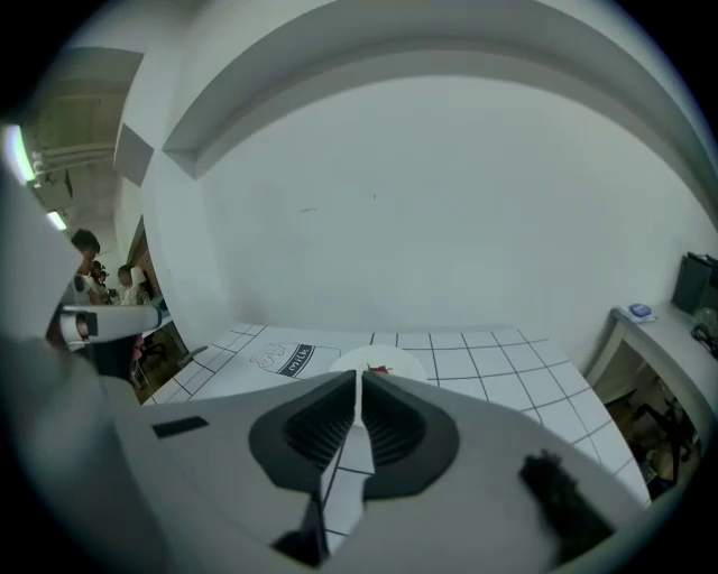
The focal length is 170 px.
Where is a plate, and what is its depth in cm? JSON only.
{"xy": [406, 362], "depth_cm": 25.6}
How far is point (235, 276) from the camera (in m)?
0.583
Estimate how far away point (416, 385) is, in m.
0.084
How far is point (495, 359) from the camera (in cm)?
22.9
